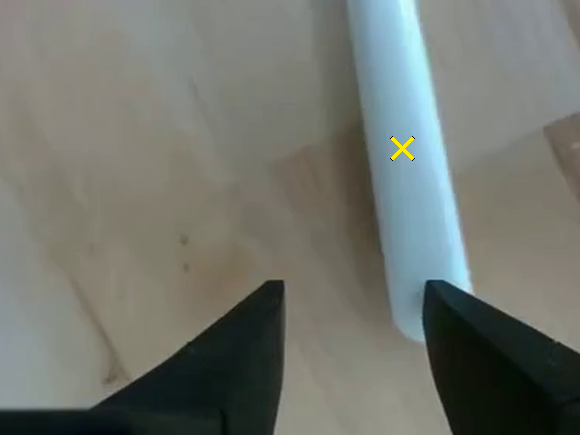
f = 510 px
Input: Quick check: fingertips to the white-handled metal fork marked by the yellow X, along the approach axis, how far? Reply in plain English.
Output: Around 8 millimeters to go.
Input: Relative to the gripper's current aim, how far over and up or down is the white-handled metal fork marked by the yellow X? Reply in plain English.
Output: Needs 7 millimeters right and 34 millimeters up to point at the white-handled metal fork marked by the yellow X.
